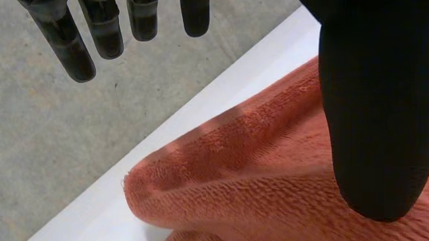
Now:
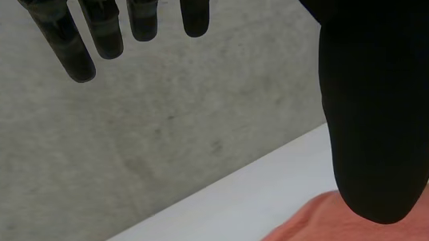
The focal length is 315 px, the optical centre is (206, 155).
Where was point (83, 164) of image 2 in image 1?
[165, 7]
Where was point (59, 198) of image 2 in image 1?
[151, 48]
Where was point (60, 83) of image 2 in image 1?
out of view
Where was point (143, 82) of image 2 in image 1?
out of view
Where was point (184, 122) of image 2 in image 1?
out of view
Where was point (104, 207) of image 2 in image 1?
[196, 52]
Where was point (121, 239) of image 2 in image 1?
[224, 77]
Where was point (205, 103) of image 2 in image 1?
out of view
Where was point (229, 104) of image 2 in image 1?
out of view
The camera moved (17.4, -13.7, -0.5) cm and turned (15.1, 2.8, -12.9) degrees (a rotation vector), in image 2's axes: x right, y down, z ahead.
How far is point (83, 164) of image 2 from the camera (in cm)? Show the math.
Match in image 1: (165, 7)
Lens distortion: small
With the camera's turn undone = (165, 7) rotated by (-15.1, -2.8, 12.9) degrees = (176, 92)
Disparity in x = 176 - 83 = 93 px
Pixels from centre = 176 - 206 = -30 px
Depth = (focal length × move right - pixels from centre × move ahead) / disparity = (315 × 17.4 - (-30) × (-0.5)) / 93 = (5481 - 15) / 93 = 5466 / 93 = 58.8 cm
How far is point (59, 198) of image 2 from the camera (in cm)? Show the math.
Match in image 1: (151, 48)
Lens distortion: small
With the camera's turn undone = (151, 48) rotated by (-15.1, -2.8, 12.9) degrees = (154, 123)
Disparity in x = 154 - 59 = 95 px
Pixels from centre = 154 - 206 = -52 px
Depth = (focal length × move right - pixels from centre × move ahead) / disparity = (315 × 17.4 - (-52) × (-0.5)) / 95 = (5481 - 26) / 95 = 5455 / 95 = 57.4 cm
